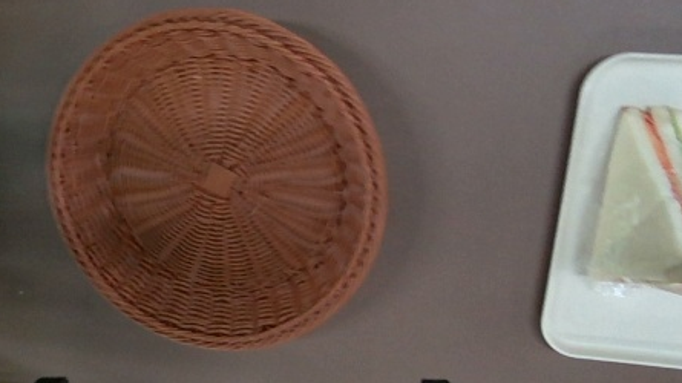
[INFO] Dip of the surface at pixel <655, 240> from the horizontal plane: 14°
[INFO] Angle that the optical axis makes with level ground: 74°
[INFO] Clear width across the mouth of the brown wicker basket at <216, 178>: 27cm
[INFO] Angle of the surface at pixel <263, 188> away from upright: 89°
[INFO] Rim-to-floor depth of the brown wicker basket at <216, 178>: 4cm
